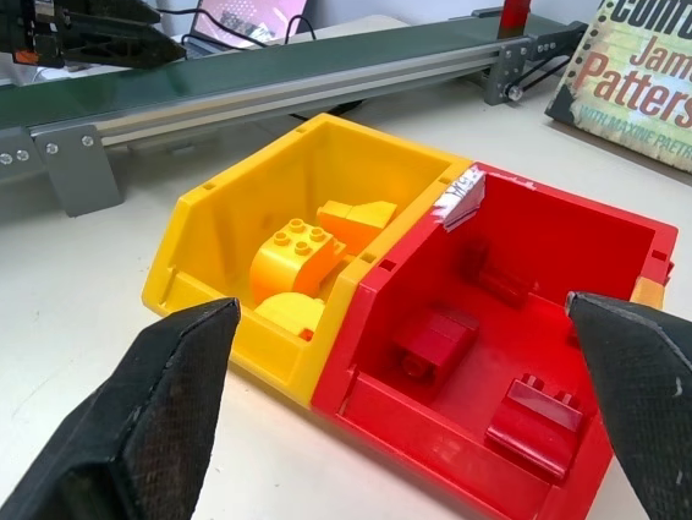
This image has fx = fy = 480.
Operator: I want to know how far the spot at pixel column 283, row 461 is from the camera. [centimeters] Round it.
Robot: 23 cm
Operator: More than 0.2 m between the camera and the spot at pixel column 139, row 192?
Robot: yep
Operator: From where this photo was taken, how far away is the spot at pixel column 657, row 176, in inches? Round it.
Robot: 18 in
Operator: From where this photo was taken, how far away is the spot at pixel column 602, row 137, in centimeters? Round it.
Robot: 49 cm
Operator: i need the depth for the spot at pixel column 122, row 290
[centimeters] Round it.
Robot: 32 cm
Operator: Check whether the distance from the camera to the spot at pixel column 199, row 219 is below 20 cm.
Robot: nope
